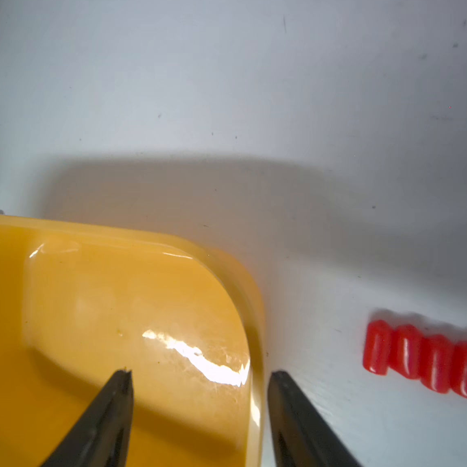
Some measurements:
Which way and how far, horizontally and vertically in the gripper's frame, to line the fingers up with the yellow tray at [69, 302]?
11.0 centimetres to the left; 7.0 centimetres down
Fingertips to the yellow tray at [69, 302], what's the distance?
~17.9 centimetres
